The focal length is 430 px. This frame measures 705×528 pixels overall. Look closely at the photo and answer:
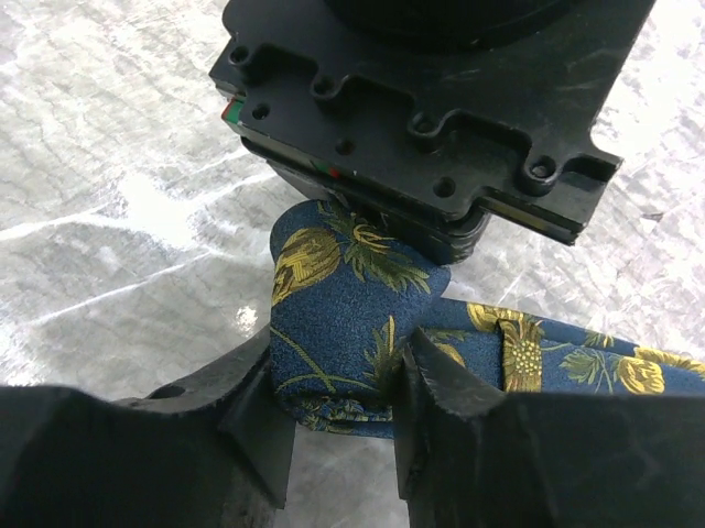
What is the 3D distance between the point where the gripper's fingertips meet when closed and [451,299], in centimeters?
4.3

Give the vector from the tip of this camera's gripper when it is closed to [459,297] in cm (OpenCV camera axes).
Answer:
(4.6, -0.4, 2.8)

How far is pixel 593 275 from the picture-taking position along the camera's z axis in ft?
0.655

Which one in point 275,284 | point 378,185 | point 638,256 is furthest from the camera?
point 638,256

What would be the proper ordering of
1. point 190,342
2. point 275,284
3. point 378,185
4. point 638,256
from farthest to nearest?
1. point 638,256
2. point 190,342
3. point 275,284
4. point 378,185

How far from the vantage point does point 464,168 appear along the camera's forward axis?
0.242 feet

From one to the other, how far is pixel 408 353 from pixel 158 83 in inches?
5.56

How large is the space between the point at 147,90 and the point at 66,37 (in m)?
0.034

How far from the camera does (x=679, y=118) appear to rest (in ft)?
0.814

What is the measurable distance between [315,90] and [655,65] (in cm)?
26.9

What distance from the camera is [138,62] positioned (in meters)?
0.164

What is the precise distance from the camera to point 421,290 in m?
0.102

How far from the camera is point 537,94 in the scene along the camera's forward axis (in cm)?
6.8

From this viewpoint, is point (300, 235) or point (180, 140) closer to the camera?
point (300, 235)

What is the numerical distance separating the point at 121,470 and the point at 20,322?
0.116 meters

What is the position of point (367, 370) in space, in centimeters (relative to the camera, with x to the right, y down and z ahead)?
(0.1, 2.3, 9.1)

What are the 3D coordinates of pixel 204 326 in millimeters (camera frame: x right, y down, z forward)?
(-53, 22, 147)

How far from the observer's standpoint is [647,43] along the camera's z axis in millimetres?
258

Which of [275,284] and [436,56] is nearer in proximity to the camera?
[436,56]

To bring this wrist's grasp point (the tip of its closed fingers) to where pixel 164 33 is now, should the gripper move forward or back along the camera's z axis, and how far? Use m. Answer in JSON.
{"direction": "forward", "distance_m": 0.021}

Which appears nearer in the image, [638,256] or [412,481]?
[412,481]

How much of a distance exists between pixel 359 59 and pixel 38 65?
0.143m

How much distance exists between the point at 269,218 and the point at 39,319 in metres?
0.080

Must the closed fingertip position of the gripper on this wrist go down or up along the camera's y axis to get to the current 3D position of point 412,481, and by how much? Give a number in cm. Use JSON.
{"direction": "down", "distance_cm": 2.6}

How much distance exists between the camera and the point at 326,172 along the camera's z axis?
90mm

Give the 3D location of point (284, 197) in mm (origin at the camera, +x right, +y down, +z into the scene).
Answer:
(-29, -25, 167)

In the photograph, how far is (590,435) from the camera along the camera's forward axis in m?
0.032
